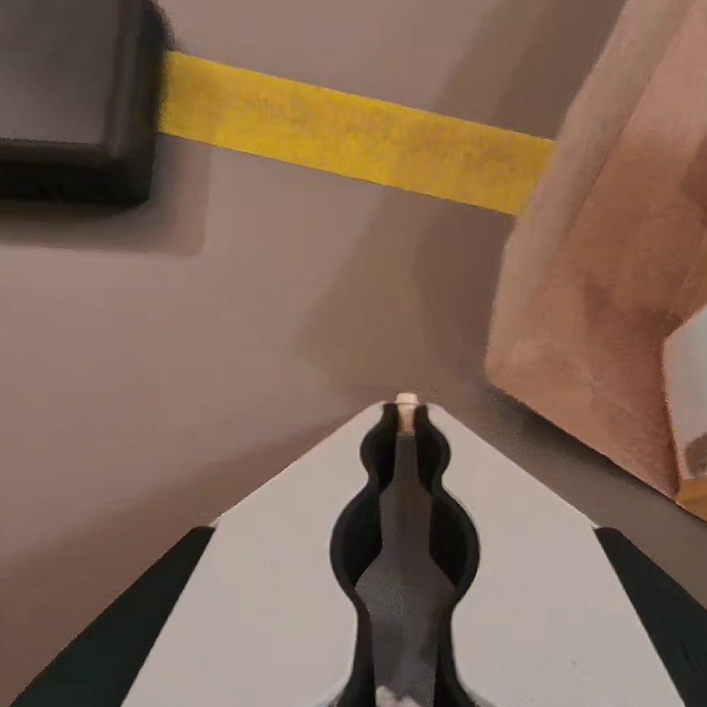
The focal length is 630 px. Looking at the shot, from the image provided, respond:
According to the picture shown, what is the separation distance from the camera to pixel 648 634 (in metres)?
0.070

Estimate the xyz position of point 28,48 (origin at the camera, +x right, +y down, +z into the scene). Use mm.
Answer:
(-75, -68, 174)

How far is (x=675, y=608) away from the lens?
0.242ft

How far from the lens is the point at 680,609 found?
73mm

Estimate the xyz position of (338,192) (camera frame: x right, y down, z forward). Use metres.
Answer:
(-0.002, -0.040, 0.183)

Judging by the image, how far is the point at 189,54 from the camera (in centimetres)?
19.8

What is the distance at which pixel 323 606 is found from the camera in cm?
7.8

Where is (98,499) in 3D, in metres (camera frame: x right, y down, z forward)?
(-0.062, 0.038, 0.157)

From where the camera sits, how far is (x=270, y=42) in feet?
0.653

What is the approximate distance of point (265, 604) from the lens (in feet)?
0.261

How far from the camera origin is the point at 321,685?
0.067 meters

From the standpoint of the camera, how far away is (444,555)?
0.102m
